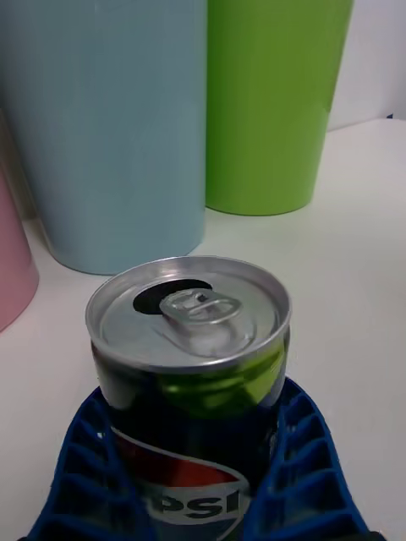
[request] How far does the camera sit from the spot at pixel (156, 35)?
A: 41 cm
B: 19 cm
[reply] B
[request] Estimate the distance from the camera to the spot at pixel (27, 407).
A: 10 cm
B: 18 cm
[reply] B
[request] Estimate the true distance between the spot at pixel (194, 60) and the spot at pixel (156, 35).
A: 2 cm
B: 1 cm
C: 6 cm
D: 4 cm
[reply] D
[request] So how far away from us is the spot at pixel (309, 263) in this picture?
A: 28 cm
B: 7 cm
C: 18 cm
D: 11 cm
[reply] A
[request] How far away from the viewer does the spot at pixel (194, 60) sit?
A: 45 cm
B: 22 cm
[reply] B
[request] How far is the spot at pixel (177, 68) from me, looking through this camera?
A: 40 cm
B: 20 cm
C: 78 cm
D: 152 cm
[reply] B
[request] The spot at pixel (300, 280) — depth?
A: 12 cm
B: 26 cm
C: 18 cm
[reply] B
